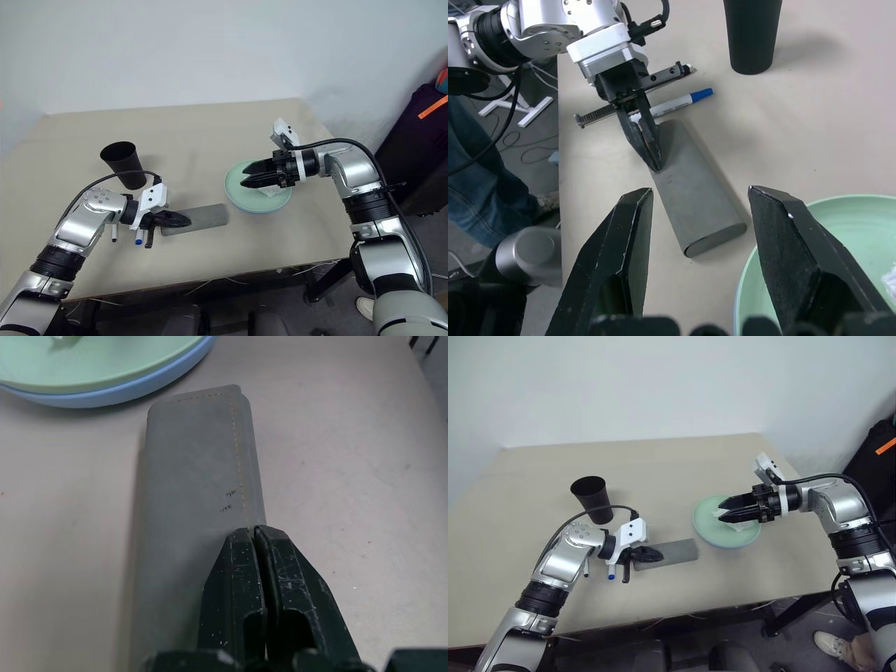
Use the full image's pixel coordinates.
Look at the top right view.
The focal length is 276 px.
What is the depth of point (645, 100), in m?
0.280
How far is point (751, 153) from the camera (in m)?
0.299
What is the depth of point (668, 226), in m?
0.271
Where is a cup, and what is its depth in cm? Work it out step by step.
Position in the image: (752, 34)
Endpoints: (728, 37), (776, 37)
Span in pixels = 776 − 728 = 48 px
True span ≈ 6.0 cm
Distance = focal length × true span / span in pixels = 276 × 6.0 / 48 = 34.5 cm
